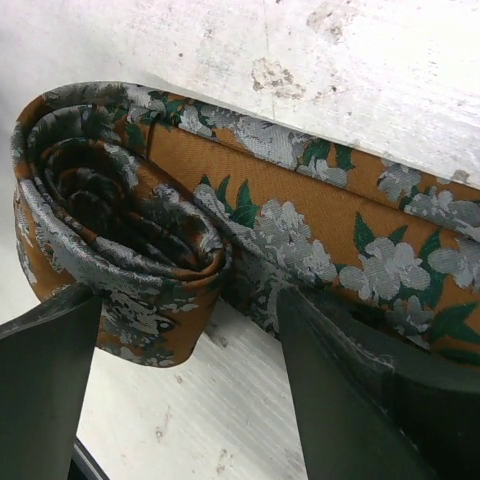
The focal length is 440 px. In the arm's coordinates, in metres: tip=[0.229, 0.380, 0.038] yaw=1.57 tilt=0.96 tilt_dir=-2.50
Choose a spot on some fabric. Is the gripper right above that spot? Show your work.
Fabric: pixel (188, 205)
Going straight down, the gripper lands at: (187, 292)
Offset right in the picture: about -0.009 m
Offset up in the picture: about 0.029 m
Picture right, in the arm's axes = (cos(yaw), sin(yaw)) = (cos(1.57), sin(1.57)) = (0.001, 1.000)
Picture up, in the arm's axes = (-sin(yaw), cos(yaw)) = (-1.000, 0.001)
Move = offset right * picture right + offset up * picture up = -0.009 * (0.001, 1.000) + 0.029 * (-1.000, 0.001) = (-0.029, -0.009) m
New position = tip + move = (0.229, 0.380) + (-0.029, -0.009) = (0.200, 0.371) m
Distance to move = sqrt((-0.029)^2 + (-0.009)^2) = 0.030 m
Lined up (within 0.02 m)? 0.030 >= 0.02, so no
